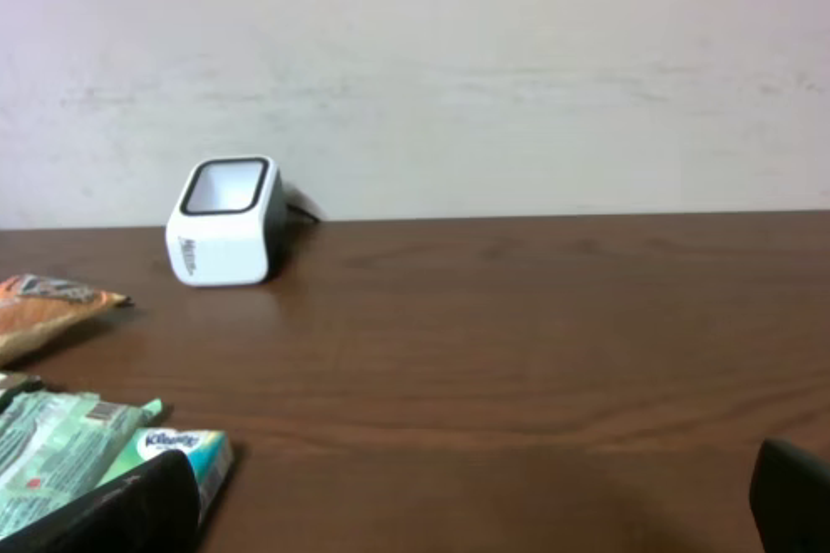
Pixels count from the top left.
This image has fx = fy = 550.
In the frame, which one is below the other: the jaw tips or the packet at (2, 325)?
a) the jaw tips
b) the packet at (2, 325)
a)
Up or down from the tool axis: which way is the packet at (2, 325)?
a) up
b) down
b)
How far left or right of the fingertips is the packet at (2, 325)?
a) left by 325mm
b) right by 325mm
a)
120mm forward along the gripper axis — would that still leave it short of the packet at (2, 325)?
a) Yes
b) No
a)
